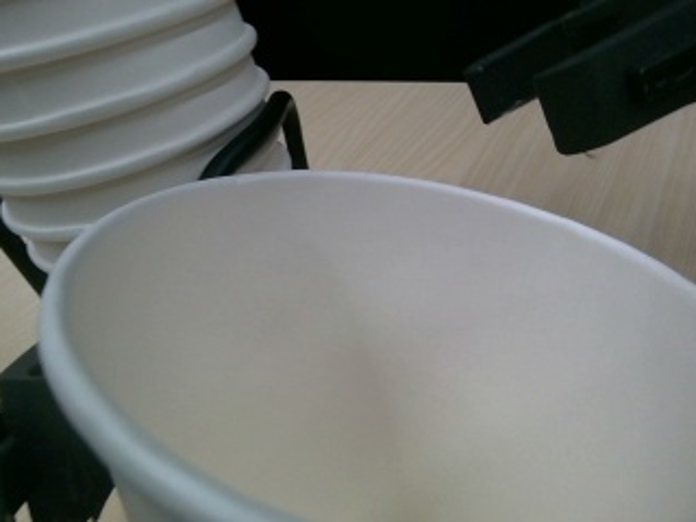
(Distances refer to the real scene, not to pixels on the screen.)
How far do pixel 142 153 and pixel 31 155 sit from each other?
2.5 cm

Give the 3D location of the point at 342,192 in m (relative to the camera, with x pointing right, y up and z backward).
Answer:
(-0.001, 0.012, -0.083)

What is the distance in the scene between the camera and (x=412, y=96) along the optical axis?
18.92 inches

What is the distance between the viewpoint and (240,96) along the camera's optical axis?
12.5 centimetres

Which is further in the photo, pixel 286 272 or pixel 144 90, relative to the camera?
pixel 144 90

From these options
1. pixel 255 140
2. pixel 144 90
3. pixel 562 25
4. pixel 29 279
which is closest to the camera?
pixel 144 90

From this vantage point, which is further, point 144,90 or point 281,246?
point 144,90

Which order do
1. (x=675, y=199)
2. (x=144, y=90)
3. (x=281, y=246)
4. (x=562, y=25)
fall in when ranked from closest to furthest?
(x=281, y=246) < (x=144, y=90) < (x=562, y=25) < (x=675, y=199)

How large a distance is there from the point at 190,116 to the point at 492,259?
0.08 m

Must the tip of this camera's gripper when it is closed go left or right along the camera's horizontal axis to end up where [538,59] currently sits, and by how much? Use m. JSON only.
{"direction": "right", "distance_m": 0.067}

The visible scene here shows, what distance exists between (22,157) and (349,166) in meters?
0.29

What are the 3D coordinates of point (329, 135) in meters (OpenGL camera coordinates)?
(-0.017, 0.116, -0.440)

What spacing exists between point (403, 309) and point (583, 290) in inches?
1.15

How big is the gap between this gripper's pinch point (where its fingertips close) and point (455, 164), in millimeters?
264

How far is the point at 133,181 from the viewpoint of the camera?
0.11m

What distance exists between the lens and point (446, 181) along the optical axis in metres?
0.34

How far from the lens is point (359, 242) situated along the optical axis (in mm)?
84

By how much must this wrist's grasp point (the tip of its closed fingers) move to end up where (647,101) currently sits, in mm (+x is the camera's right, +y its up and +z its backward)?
(70, 48, -7)

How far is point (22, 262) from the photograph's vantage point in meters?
0.14

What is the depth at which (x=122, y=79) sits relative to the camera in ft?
0.33

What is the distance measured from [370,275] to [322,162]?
325 mm

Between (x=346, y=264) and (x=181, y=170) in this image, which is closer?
(x=346, y=264)

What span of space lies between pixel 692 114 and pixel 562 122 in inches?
11.98

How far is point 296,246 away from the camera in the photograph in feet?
0.27

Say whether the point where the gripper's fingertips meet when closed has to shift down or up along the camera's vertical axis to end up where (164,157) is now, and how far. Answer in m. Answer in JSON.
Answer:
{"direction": "up", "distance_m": 0.032}

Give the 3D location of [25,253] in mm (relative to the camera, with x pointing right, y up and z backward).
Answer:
(-101, 2, -144)

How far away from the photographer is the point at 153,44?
10.2 centimetres
